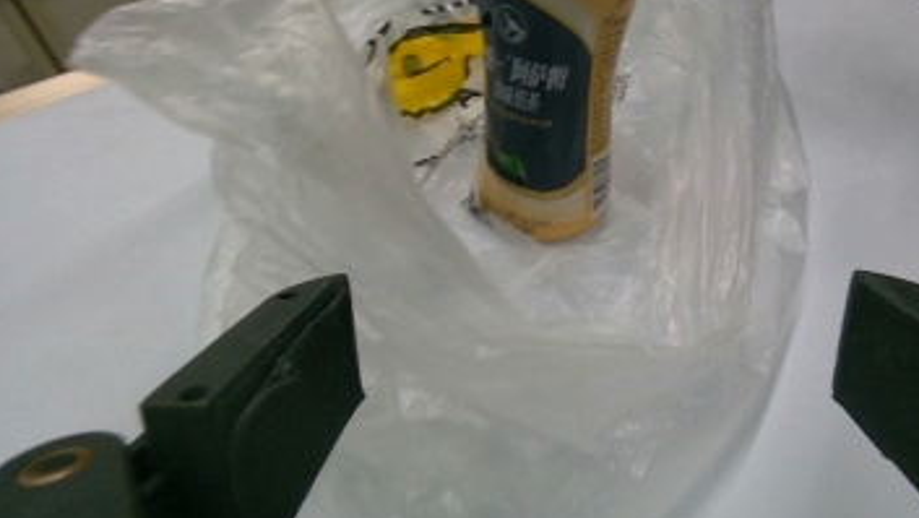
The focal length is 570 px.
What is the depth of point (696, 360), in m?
0.212
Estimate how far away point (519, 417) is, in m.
0.194
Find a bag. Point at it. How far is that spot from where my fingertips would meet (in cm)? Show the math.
Where the fingertips would meet: pixel (589, 300), depth ≈ 11.4 cm
Bag: pixel (571, 360), depth ≈ 21.0 cm
Ahead = object depth - fingertip depth = 21.0 - 11.4 = 9.6 cm
Right of the fingertips ≈ 0.1 cm
Down from the fingertips ≈ 2.8 cm
Distance = sqrt(ahead^2 + right^2 + down^2) = sqrt(9.6^2 + 0.1^2 + 2.8^2) = 10.0 cm
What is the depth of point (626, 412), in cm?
19.7
